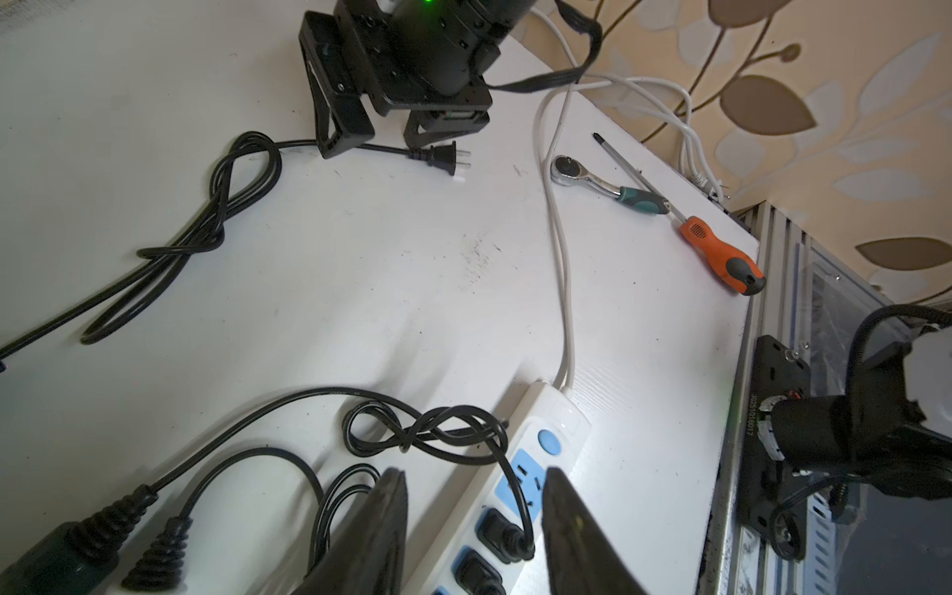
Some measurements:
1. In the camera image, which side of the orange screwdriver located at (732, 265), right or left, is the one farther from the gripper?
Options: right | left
right
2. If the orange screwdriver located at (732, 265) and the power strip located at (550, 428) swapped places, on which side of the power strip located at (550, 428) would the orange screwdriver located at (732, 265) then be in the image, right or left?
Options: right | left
left
